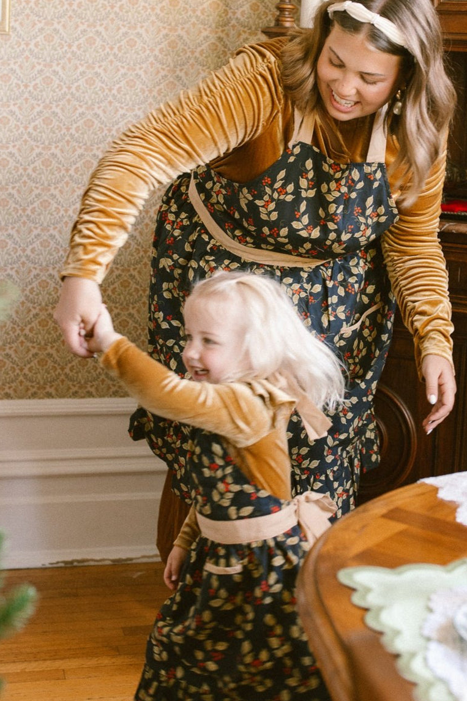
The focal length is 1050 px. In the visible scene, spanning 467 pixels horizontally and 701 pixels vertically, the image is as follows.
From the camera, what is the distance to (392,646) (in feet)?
3.00

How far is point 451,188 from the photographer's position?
2.73 m

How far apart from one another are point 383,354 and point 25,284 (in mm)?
1071

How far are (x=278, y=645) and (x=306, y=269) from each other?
751mm

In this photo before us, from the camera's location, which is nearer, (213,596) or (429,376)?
(213,596)

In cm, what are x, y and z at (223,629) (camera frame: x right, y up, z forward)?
(-2, -43, 163)

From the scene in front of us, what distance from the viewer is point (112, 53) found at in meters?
2.77

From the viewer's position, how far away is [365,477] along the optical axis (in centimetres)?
262

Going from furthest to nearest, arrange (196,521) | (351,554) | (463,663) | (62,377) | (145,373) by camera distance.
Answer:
1. (62,377)
2. (196,521)
3. (145,373)
4. (351,554)
5. (463,663)

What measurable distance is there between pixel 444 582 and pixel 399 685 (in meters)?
0.22

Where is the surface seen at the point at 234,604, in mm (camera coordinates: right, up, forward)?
(2, -393, 1618)

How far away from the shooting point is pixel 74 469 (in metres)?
2.89

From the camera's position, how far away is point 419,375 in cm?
218

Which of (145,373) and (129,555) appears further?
(129,555)

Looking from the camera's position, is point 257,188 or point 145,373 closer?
point 145,373

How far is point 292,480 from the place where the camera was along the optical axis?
81.1 inches

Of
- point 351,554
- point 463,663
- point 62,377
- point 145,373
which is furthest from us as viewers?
point 62,377

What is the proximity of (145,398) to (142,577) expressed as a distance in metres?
1.46

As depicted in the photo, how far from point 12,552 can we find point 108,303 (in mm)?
730

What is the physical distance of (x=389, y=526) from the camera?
3.96 ft

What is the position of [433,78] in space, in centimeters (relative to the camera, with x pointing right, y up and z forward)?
(35, 47, 185)

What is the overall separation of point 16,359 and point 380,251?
1.16 m

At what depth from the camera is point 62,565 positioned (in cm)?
291
